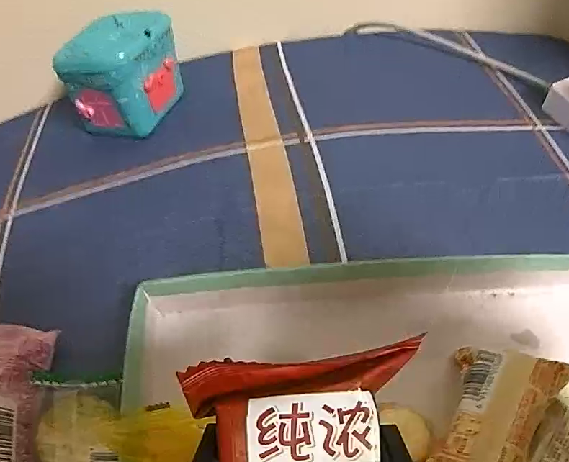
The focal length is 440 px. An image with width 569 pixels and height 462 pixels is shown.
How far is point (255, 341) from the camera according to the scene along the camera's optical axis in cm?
22.9

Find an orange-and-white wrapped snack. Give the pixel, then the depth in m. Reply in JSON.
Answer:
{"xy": [509, 442], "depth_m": 0.147}

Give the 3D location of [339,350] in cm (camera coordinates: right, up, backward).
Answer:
(2.9, -6.2, -22.3)

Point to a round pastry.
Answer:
(408, 431)

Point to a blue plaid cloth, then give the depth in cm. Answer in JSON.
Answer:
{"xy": [408, 182], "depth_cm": 29.3}

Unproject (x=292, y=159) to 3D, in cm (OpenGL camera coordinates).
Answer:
(0.6, 5.1, -31.0)

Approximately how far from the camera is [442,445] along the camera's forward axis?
15.6 cm

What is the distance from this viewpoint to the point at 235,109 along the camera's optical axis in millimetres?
356

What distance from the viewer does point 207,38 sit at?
40.9 cm

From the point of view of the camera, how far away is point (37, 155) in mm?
352

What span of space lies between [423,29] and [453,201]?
0.259 m

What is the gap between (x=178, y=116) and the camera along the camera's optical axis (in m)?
0.358

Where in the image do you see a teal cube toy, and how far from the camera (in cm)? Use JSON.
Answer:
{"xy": [120, 74], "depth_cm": 29.3}

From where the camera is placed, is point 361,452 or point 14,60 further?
point 14,60

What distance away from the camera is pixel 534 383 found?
162mm

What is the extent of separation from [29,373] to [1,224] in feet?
0.511

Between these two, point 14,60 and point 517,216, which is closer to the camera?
point 517,216

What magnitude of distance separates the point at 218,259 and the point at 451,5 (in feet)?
1.235

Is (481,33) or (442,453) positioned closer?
(442,453)

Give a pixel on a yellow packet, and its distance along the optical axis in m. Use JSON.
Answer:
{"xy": [156, 427], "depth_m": 0.167}

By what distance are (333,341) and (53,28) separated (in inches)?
15.05

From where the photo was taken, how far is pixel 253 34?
41.6cm
